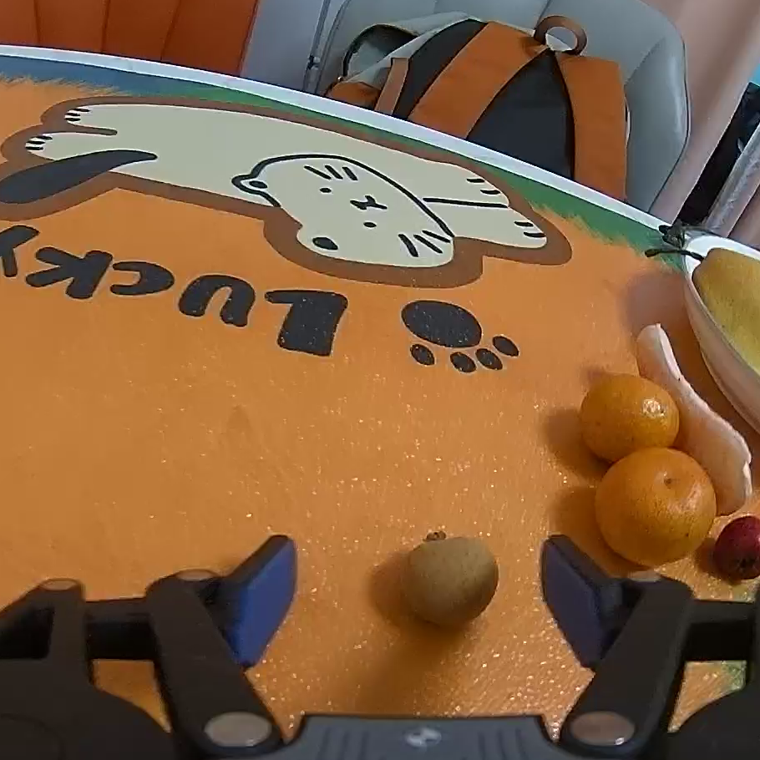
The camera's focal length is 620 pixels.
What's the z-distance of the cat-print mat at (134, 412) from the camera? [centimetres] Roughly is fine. approx. 19 cm
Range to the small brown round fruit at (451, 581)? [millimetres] approx. 164 mm
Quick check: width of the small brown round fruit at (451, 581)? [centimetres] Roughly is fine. approx. 3 cm
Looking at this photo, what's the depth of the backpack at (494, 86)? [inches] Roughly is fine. approx. 25 in
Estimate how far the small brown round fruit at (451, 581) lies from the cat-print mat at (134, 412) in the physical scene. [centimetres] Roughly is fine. approx. 12 cm
